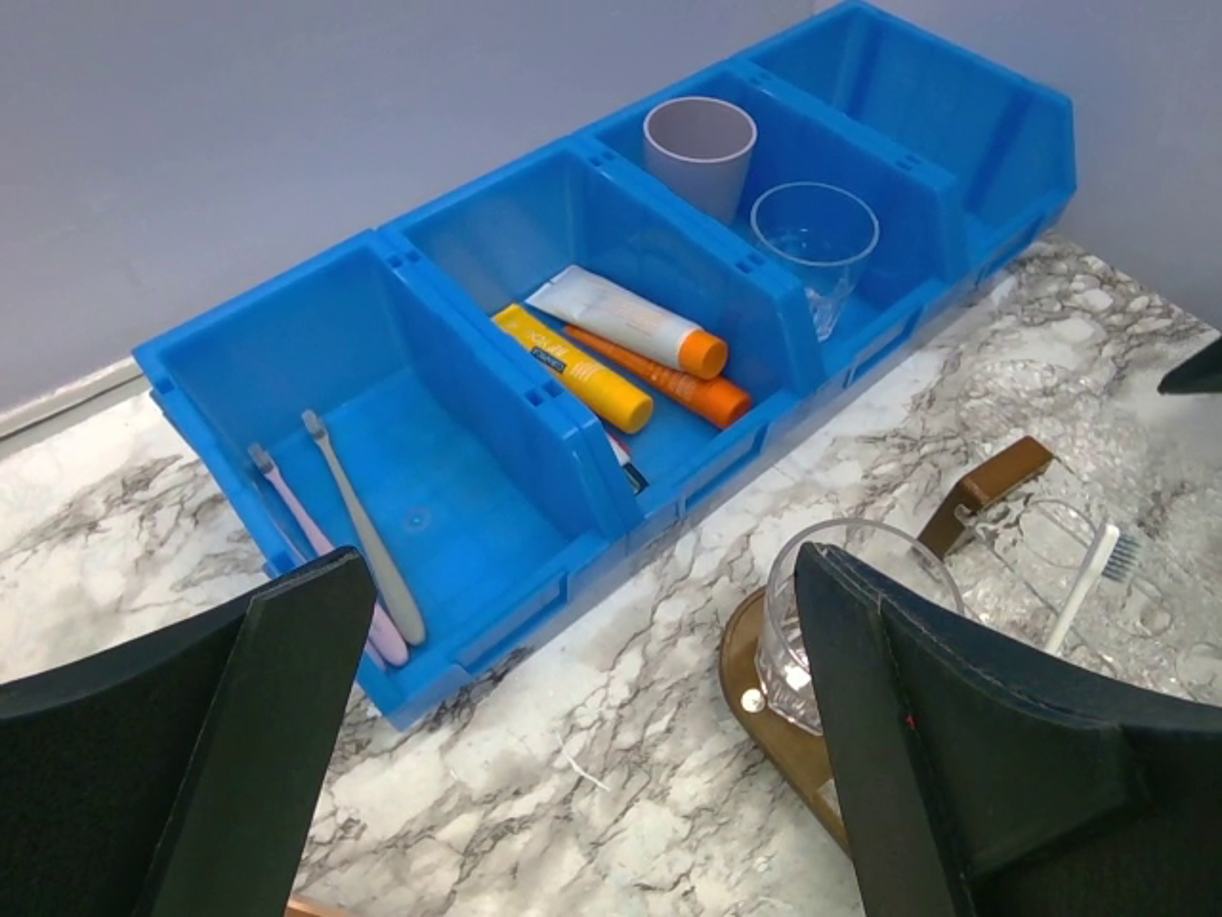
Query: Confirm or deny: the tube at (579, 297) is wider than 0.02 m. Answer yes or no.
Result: Yes
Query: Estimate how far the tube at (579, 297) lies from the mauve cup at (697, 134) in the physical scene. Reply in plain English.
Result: The distance is about 0.150 m.
